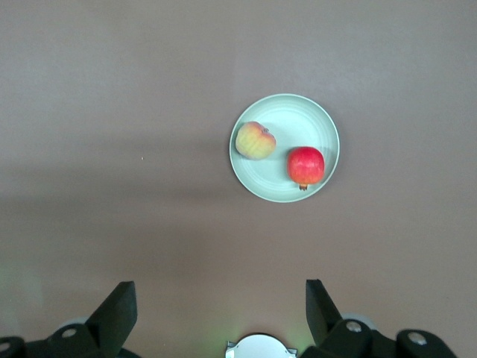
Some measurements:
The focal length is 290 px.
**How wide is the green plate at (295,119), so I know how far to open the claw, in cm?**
22.7 centimeters

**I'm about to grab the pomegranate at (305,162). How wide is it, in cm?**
7.3 centimeters

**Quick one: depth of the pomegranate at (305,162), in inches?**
21.4 inches

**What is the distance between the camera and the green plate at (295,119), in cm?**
59.7 centimeters

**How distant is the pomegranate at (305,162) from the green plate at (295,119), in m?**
0.107 meters

